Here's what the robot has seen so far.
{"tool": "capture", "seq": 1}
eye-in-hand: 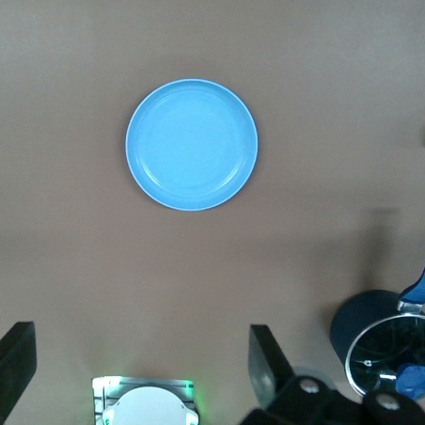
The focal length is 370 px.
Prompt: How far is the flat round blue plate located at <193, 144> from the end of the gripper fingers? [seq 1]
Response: 42.1cm

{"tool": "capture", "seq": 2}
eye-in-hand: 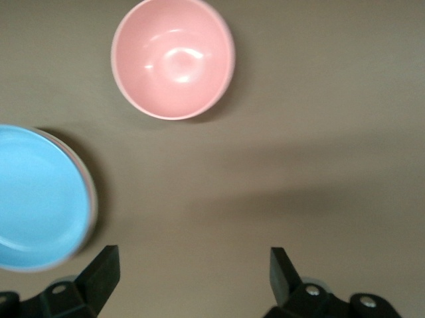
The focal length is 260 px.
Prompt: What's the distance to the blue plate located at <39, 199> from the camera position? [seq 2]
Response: 36.6cm

